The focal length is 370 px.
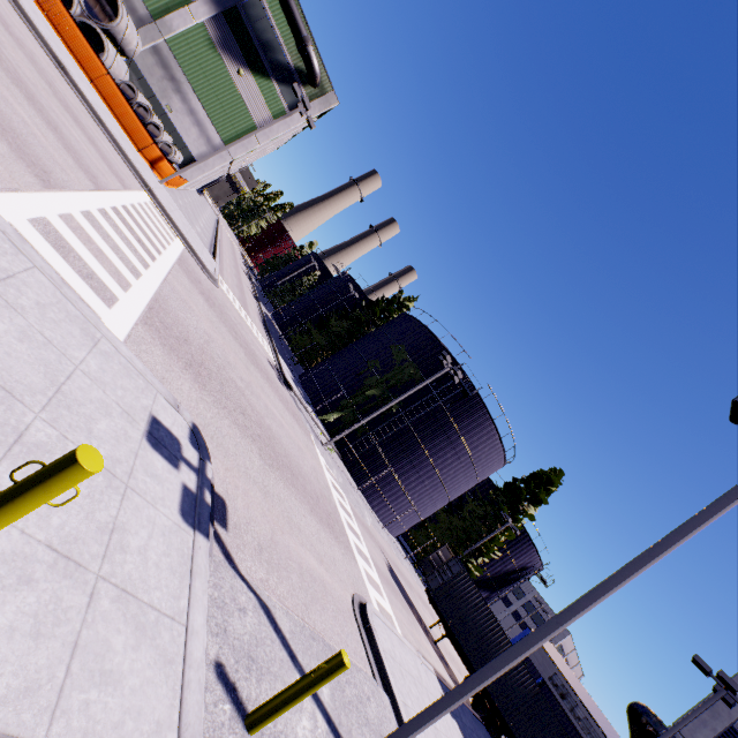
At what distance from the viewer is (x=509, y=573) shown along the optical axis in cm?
4144

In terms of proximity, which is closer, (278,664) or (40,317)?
(40,317)

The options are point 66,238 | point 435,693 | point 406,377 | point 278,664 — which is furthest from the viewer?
point 406,377

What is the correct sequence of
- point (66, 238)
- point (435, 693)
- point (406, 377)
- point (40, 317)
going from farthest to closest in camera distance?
point (406, 377) > point (435, 693) > point (66, 238) > point (40, 317)

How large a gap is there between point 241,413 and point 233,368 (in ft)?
9.75

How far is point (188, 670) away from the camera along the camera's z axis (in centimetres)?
377

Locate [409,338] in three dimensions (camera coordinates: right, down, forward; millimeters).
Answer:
(3609, -2694, 32531)

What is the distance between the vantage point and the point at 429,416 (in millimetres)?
29641

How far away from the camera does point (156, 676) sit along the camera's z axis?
343cm

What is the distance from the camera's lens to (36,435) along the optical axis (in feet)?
12.2

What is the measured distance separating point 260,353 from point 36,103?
13903mm

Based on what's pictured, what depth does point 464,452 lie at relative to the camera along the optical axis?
100 ft

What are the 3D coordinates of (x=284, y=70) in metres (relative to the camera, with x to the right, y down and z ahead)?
(-6.62, -23.29, 28.83)

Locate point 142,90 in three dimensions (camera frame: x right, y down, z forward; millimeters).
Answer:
(-16301, -20035, 26547)

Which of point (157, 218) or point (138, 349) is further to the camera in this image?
point (157, 218)

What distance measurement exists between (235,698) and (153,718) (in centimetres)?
156

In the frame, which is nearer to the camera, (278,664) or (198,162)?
(278,664)

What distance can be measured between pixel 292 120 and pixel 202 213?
663 inches

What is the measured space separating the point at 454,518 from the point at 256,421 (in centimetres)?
3125

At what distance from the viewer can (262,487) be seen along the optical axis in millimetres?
9672

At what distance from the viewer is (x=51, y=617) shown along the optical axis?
113 inches

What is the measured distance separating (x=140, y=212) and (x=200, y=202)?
37.2 meters

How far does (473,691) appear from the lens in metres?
6.07
